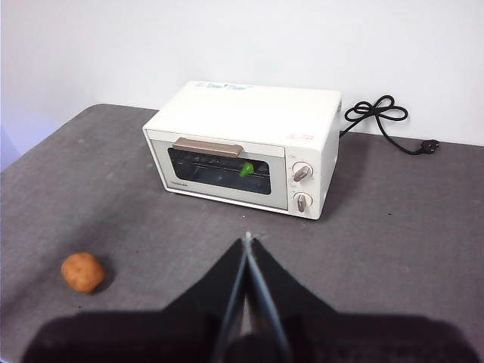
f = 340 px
Prompt: Please work out how wide the potato is. In centimetres, please. Digits only.
Response: 7.8

